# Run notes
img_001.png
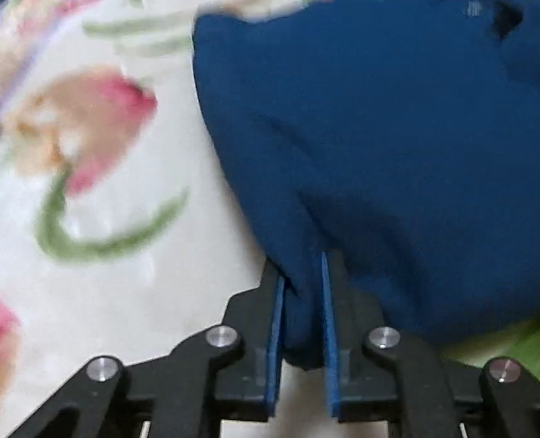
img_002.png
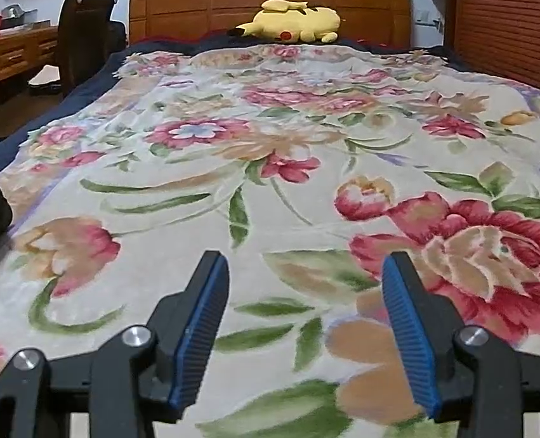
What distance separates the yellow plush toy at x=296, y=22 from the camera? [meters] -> 1.582 m.
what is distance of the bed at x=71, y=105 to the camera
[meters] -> 1.004 m.
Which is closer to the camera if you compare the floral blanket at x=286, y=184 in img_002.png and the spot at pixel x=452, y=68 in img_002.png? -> The floral blanket at x=286, y=184 in img_002.png.
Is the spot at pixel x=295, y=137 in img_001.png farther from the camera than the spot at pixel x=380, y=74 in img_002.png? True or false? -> False.
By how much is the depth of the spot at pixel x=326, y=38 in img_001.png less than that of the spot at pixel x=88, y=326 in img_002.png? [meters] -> 0.061 m.
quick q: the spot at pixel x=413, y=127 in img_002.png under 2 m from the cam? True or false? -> True.
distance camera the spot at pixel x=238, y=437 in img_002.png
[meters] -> 0.220 m.
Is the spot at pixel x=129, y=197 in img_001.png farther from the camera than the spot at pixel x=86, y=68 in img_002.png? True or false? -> False.
